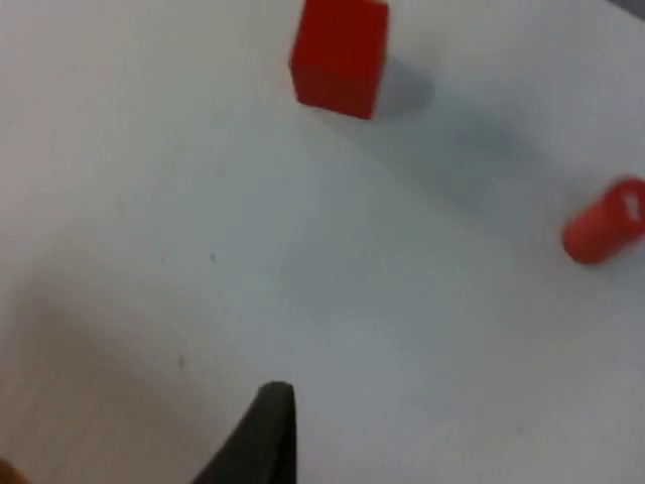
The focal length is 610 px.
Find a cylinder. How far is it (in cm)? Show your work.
Location: (604, 225)
Edges: (593, 202), (629, 244)
Size in pixels = sqrt((629 - 593)^2 + (244 - 202)^2) = 55 px
Real size ≈ 2.8 cm
Distance = focal length * real size / size in pixels = 610 * 2.8 / 55 = 31.1 cm
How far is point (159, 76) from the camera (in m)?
0.40
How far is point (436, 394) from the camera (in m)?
0.34
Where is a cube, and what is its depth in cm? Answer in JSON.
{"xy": [340, 52], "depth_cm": 34.5}
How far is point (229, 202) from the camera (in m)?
0.38
